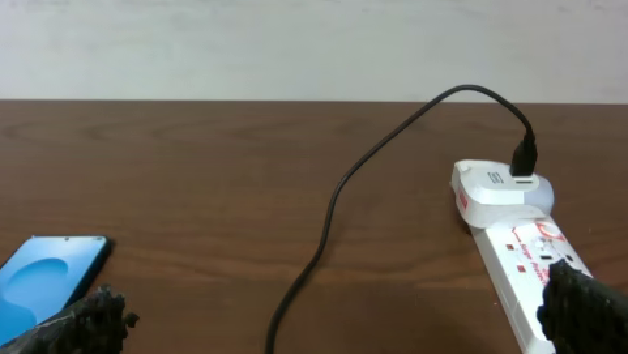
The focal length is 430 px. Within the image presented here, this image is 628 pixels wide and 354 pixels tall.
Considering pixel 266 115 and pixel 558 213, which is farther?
pixel 266 115

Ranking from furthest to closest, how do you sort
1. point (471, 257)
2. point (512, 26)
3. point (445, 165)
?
point (512, 26) → point (445, 165) → point (471, 257)

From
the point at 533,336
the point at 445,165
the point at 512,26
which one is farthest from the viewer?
the point at 512,26

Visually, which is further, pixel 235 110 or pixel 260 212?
pixel 235 110

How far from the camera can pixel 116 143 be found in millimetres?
526

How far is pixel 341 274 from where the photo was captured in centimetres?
33.5

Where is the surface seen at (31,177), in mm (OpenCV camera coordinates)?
(-309, 0, 462)

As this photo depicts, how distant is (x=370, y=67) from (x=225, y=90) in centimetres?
21.3

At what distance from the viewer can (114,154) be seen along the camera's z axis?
1.643ft

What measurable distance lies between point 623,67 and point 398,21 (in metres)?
0.32

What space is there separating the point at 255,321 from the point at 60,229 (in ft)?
0.71

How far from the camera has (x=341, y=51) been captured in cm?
58.0

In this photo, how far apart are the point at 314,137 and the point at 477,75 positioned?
9.99 inches

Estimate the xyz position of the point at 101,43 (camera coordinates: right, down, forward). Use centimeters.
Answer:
(-30.1, -18.9, 59.2)

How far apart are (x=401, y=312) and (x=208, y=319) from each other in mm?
136

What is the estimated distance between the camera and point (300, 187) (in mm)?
436

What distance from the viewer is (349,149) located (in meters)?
0.50

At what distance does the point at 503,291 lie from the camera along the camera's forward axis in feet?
0.99

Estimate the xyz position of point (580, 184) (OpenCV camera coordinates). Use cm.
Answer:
(27.5, 0.8, 43.4)

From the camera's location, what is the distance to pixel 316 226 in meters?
0.38

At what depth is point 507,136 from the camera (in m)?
0.53

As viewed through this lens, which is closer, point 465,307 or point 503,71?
point 465,307

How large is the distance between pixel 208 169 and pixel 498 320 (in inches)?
12.56
